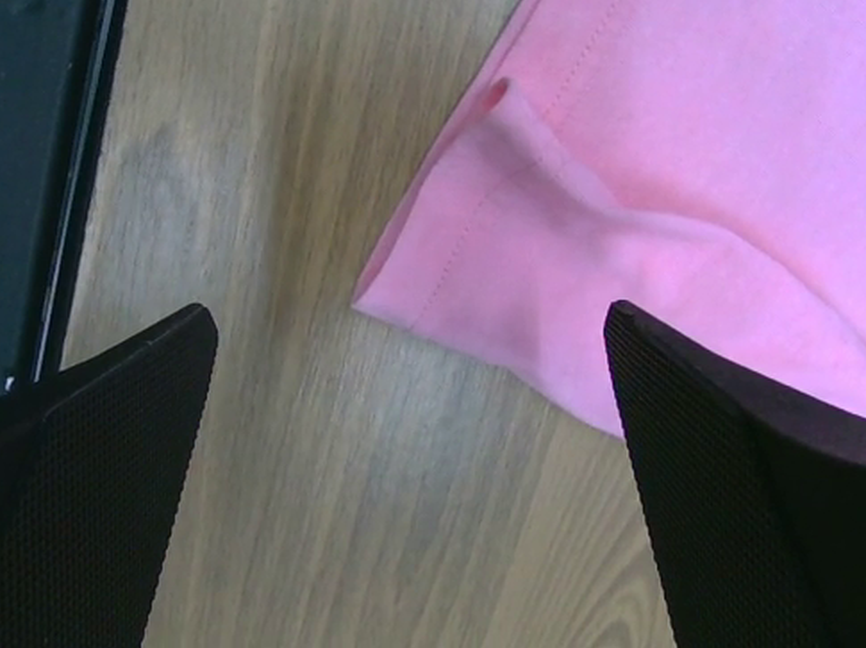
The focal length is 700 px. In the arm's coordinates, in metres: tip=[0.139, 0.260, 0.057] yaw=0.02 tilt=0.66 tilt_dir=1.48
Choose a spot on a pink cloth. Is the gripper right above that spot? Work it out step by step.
Pink cloth: at (727, 122)
Going straight down, the gripper lands at: (398, 278)
Offset right in the picture ≈ 0.091 m
Offset up in the picture ≈ 0.037 m
Picture right, in the arm's axes = (cos(yaw), sin(yaw)) = (cos(0.02), sin(0.02)) = (1.000, 0.020)
Picture up, in the arm's axes = (-sin(yaw), cos(yaw)) = (-0.020, 1.000)
Move = offset right × picture right + offset up × picture up = 0.091 × (1.000, 0.020) + 0.037 × (-0.020, 1.000) = (0.090, 0.039) m
New position = tip + move = (0.139, 0.260) + (0.090, 0.039) = (0.229, 0.299) m
Length of the move = √(0.090² + 0.039²) = 0.098 m
Lined up (within 0.02 m)? 0.098 ≥ 0.02, so no
